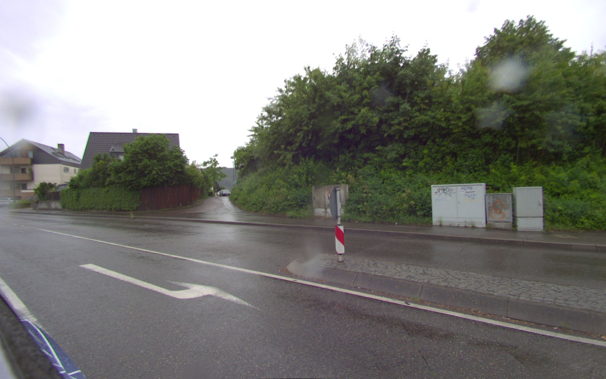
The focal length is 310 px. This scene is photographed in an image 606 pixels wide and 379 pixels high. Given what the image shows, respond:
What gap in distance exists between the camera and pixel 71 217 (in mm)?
23255

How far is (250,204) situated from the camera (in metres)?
19.5

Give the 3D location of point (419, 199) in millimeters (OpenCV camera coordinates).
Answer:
(4920, 440, 12821)

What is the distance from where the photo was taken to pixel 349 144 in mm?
17605

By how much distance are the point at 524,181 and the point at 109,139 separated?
42046mm

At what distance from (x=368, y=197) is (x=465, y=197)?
403cm

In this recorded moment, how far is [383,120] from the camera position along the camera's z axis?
52.0 ft

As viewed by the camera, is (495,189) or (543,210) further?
(495,189)

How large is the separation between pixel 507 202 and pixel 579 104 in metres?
5.77

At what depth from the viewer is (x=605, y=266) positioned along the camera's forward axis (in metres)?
10.3

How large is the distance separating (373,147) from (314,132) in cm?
336

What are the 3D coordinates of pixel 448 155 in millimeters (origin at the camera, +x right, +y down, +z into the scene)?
(7250, -1553, 15206)

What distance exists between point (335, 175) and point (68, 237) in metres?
12.1

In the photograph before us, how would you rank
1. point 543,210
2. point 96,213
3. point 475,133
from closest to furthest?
point 543,210, point 475,133, point 96,213

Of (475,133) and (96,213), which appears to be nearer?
(475,133)

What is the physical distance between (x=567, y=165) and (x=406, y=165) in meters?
6.53

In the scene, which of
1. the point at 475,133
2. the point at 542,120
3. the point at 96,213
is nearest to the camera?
the point at 542,120

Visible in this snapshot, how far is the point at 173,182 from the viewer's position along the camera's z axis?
23.0 m

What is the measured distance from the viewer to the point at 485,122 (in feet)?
45.6

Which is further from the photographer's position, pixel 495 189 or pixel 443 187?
pixel 495 189

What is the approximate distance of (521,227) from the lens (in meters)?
10.6

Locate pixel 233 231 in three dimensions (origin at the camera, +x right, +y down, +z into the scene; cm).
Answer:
(-251, 163, 1213)

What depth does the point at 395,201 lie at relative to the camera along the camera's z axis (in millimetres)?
13338
